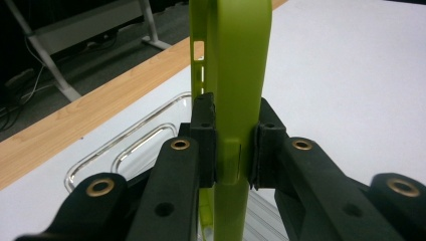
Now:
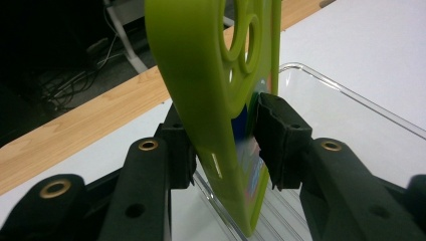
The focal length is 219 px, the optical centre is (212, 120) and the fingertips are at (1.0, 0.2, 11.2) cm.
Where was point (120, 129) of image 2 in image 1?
[32, 172]
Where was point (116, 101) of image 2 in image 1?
[30, 142]
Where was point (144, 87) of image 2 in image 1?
[64, 123]
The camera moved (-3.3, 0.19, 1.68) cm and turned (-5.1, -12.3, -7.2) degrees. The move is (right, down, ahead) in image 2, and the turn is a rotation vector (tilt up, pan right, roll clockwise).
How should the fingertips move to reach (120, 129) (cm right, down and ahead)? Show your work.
Match in image 1: (32, 172)
Lens distortion: small
Without the rotation = (32, 172) rotated by (5.1, 12.3, 7.2) degrees = (98, 129)
Disparity in x = 98 − 120 = -22 px
Pixels from centre = 98 − 212 = -114 px
Depth = (focal length × move right − pixels from centre × move ahead) ÷ disparity = (219 × (-3.3) − (-114) × 1.68) ÷ (-22) = (-722.7 − (-191.52)) ÷ (-22) = -531.18 ÷ (-22) = 24.1 cm
Right of the camera ≈ -10.3 cm
Down from the camera ≈ 0.9 cm
From the fingertips = (right, down, depth) − fingertips = (-10.3, 0.9, 24.1) − (1.0, 0.2, 11.2) = (-11.3, 0.7, 12.9) cm
Between the fingers? no
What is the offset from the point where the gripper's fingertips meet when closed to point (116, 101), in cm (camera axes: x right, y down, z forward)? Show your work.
Match in image 1: (30, 142)
Lens distortion: small
Without the rotation = (30, 142) rotated by (5.1, 12.3, 7.2) degrees = (98, 104)
Disparity in x = 98 − 116 = -18 px
Pixels from centre = 98 − 212 = -114 px
Depth = (focal length × move right − pixels from centre × move ahead) ÷ disparity = (219 × (-3.3) − (-114) × 1.68) ÷ (-18) = (-722.7 − (-191.52)) ÷ (-18) = -531.18 ÷ (-18) = 29.5 cm
Right of the camera ≈ -13.1 cm
Down from the camera ≈ -2.5 cm
From the fingertips = (right, down, depth) − fingertips = (-13.1, -2.5, 29.5) − (1.0, 0.2, 11.2) = (-14.1, -2.7, 18.3) cm
Between the fingers? no
